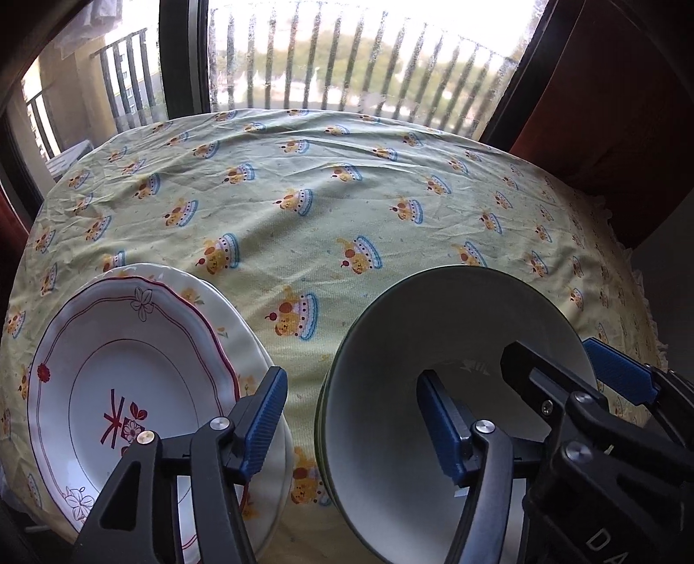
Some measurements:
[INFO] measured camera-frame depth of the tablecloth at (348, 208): 25 centimetres.
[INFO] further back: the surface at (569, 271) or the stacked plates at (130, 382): The surface at (569, 271).
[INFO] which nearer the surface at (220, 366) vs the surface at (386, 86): The surface at (220, 366).
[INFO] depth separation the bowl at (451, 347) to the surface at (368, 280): 9 centimetres.
